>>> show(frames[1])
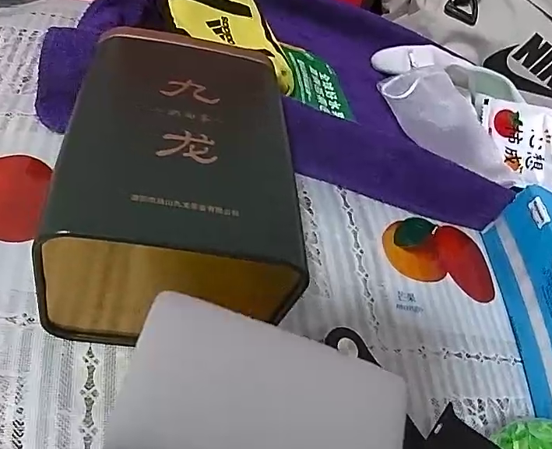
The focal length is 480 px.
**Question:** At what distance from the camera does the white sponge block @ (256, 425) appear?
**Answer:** ~68 millimeters

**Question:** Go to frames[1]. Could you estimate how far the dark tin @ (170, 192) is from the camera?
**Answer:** ~134 millimeters

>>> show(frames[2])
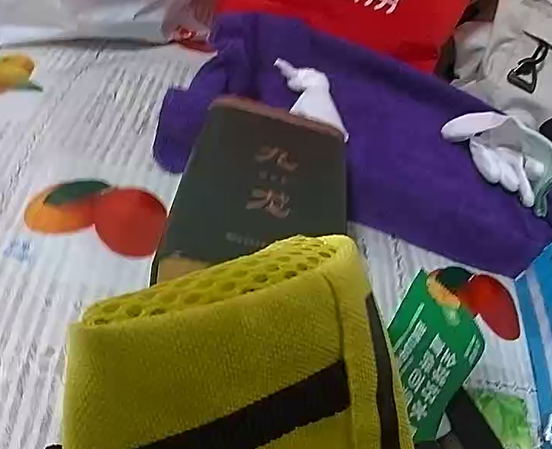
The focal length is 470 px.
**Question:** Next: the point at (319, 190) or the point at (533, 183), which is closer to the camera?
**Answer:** the point at (319, 190)

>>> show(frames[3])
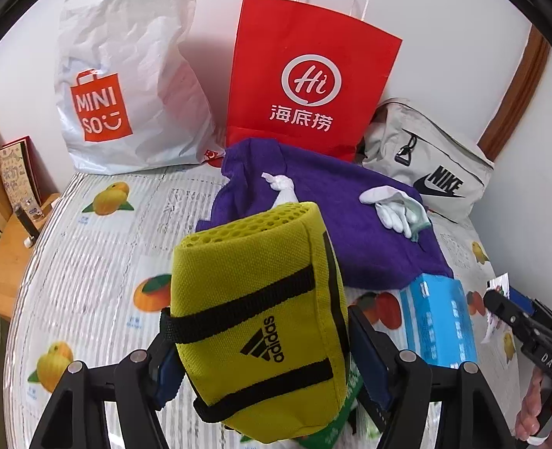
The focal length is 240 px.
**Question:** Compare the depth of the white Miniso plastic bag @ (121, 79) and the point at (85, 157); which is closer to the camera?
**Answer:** the white Miniso plastic bag @ (121, 79)

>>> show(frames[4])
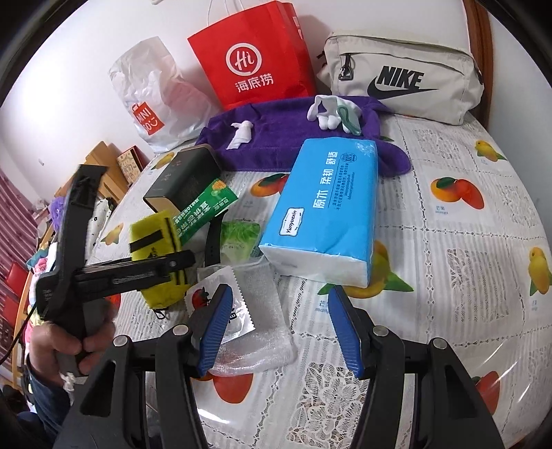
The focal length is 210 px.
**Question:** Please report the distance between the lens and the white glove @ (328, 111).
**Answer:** ~327 millimeters

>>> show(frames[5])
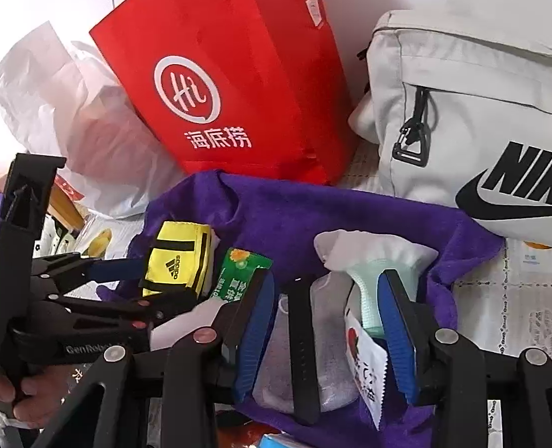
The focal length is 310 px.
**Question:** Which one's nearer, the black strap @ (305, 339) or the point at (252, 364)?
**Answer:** the point at (252, 364)

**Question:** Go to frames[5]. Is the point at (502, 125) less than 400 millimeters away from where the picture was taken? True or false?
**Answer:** true

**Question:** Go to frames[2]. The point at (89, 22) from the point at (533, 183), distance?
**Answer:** ~405 millimeters

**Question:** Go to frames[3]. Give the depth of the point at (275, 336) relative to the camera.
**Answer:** ~82 millimeters

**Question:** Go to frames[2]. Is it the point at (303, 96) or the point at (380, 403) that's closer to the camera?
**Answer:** the point at (380, 403)

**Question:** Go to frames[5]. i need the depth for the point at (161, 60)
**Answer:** ~257 millimeters

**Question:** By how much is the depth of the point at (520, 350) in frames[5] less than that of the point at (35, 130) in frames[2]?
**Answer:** 126 millimeters

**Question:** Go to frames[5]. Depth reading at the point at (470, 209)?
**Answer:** ~211 millimeters

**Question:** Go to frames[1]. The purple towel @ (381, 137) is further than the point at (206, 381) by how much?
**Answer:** ~180 millimeters

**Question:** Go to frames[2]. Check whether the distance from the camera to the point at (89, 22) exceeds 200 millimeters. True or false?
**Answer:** true

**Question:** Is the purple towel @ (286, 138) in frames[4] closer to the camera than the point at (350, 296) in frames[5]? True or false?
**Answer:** false

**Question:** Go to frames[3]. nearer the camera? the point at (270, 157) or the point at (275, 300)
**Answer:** the point at (275, 300)

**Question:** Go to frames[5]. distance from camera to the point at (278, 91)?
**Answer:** ~241 millimeters

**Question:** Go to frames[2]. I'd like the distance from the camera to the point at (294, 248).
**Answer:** ~90 millimeters

